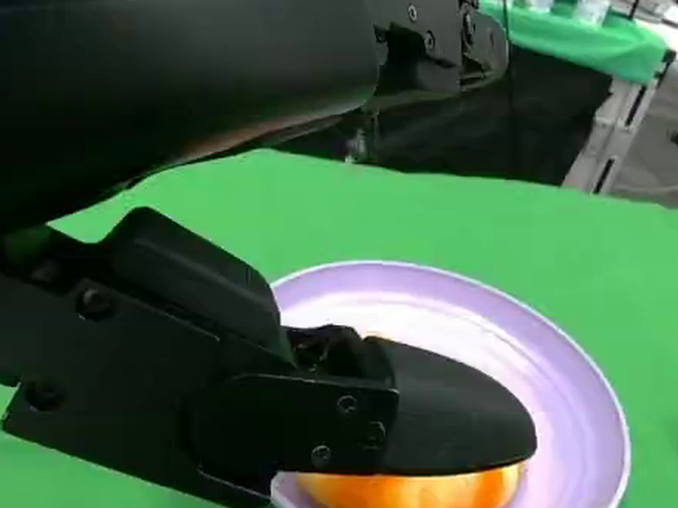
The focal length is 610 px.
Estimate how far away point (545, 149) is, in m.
0.99
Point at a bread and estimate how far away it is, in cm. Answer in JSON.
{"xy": [384, 504], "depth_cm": 22.9}
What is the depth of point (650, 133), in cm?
302.2
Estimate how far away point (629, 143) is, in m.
1.01
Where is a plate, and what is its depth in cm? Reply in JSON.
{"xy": [446, 313], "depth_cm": 36.0}
